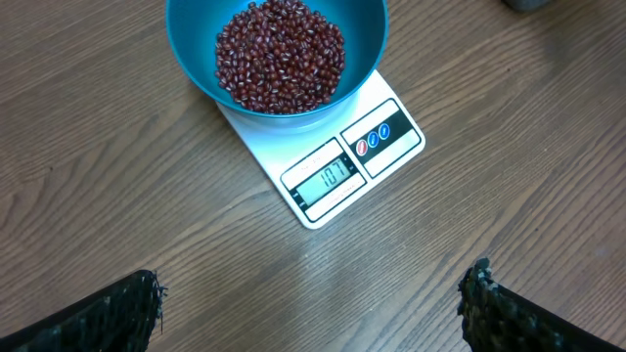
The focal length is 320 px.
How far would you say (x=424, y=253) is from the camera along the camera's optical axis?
0.32m

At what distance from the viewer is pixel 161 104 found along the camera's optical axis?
32.3 cm

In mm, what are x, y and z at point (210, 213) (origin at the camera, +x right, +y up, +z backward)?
(-100, -35, -307)

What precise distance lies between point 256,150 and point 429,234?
0.19 metres

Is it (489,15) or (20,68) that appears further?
(489,15)

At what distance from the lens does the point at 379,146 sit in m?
0.31

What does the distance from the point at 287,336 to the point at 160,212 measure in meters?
0.17

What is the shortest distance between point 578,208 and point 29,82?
58.6 cm

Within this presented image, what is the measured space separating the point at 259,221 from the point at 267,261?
3.9 centimetres

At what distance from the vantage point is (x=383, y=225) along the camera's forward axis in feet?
1.04

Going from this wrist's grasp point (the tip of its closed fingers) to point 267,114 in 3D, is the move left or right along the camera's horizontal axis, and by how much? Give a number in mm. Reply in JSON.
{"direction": "left", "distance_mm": 32}

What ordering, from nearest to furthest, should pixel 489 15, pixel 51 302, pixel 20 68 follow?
pixel 51 302 < pixel 20 68 < pixel 489 15

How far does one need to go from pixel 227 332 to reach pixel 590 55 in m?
0.51

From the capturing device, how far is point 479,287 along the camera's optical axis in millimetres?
88

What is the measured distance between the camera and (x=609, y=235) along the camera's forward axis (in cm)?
33.6

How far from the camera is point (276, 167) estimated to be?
298 mm

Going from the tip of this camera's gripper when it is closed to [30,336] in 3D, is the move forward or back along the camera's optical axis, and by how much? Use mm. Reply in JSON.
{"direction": "back", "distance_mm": 37}

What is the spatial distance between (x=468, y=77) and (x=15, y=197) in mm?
476

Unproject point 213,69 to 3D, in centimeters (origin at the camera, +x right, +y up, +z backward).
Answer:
(-9.0, 9.6, -28.2)

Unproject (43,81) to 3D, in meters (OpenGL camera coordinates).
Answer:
(-0.274, 0.097, -0.318)

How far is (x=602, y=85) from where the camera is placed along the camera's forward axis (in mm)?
368

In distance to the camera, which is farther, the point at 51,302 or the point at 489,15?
the point at 489,15

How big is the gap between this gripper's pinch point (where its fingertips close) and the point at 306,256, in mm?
216

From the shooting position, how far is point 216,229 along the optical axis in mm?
305

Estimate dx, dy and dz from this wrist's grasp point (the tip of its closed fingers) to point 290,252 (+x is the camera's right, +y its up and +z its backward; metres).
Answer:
(-0.022, -0.039, -0.211)

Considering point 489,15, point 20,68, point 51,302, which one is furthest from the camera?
point 489,15

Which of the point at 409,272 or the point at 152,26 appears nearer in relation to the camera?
the point at 409,272
